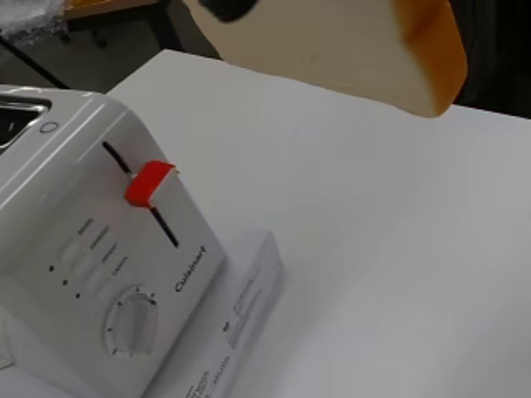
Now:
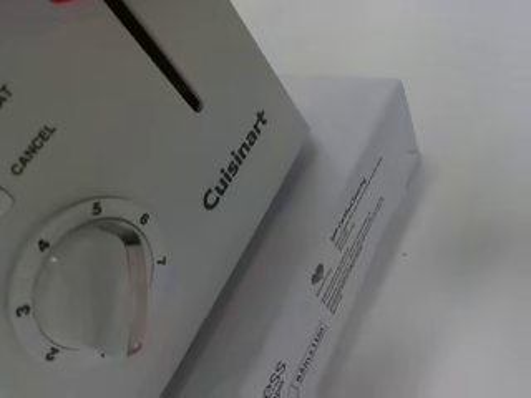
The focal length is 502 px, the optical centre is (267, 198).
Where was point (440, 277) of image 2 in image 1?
[277, 321]
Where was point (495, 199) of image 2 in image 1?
[305, 282]
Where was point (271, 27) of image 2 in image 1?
[191, 173]
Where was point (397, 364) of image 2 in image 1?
[253, 364]
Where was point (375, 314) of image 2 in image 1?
[244, 341]
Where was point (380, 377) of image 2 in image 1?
[245, 371]
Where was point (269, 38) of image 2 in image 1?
[190, 181]
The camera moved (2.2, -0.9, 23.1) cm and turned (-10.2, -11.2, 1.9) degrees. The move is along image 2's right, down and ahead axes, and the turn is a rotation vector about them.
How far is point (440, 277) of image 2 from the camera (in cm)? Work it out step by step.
In image 1: (277, 321)
Lens distortion: small
With the camera's turn undone = (277, 321) rotated by (10.2, 11.2, -1.9) degrees = (378, 229)
Disparity in x = 378 - 440 = -62 px
Pixels from centre = 378 - 267 = 111 px
Depth = (focal length * move right - pixels from centre * move ahead) / disparity = (502 * 2.2 - 111 * 23.1) / (-62) = (1104.4 - 2564.1) / (-62) = -1459.7 / (-62) = 23.5 cm
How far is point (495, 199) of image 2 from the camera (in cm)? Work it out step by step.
In image 1: (305, 282)
Lens distortion: small
With the camera's turn undone = (305, 282) rotated by (10.2, 11.2, -1.9) degrees = (407, 190)
Disparity in x = 407 - 495 = -88 px
Pixels from centre = 407 - 267 = 140 px
Depth = (focal length * move right - pixels from centre * move ahead) / disparity = (502 * 2.2 - 140 * 23.1) / (-88) = (1104.4 - 3234) / (-88) = -2129.6 / (-88) = 24.2 cm
